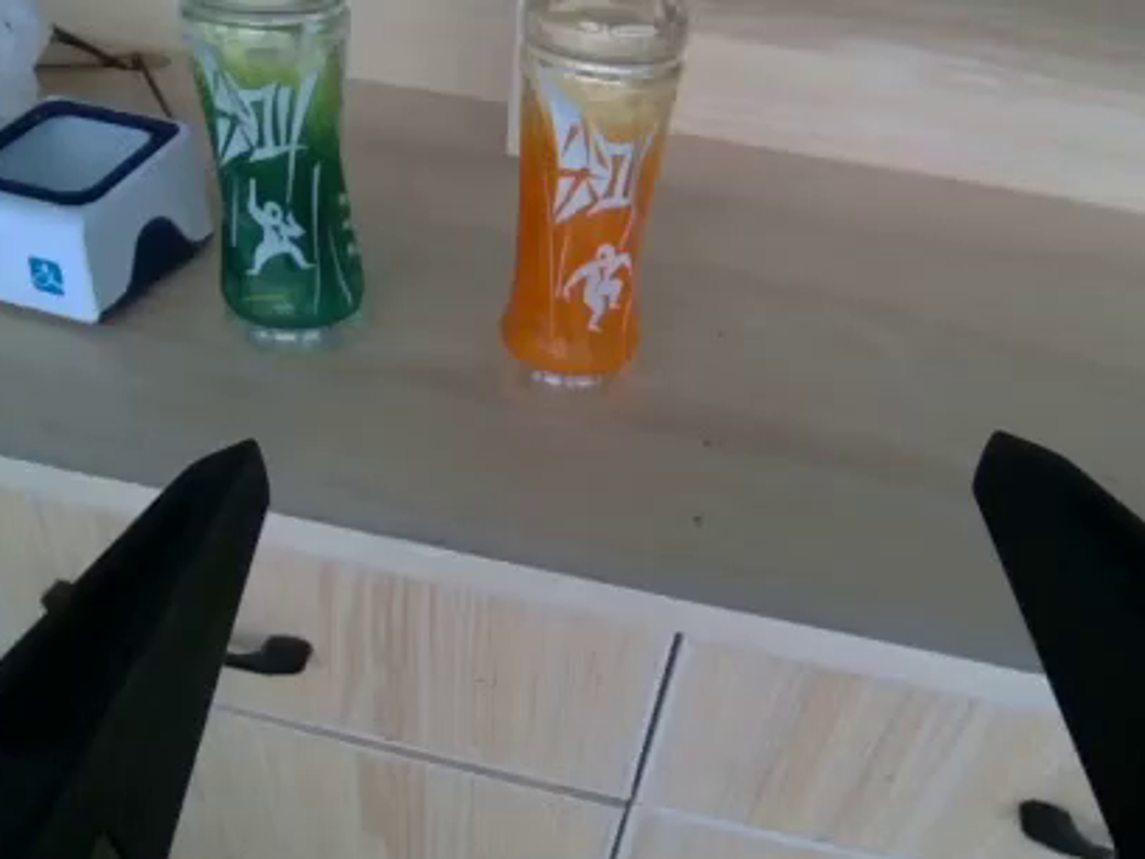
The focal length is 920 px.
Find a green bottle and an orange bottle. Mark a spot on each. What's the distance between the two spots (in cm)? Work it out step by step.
Green bottle: at (268, 43), depth ≈ 35.3 cm
Orange bottle: at (585, 225), depth ≈ 37.8 cm
Offset across the image ≈ 13.8 cm
Depth offset = 37.8 - 35.3 = 2.5 cm
Distance = sqrt(offset across the image^2 + depth offset^2) = sqrt(13.8^2 + 2.5^2) = 14.0 cm
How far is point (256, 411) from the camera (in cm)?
43.2
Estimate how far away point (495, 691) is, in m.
0.418
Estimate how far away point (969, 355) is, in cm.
53.2
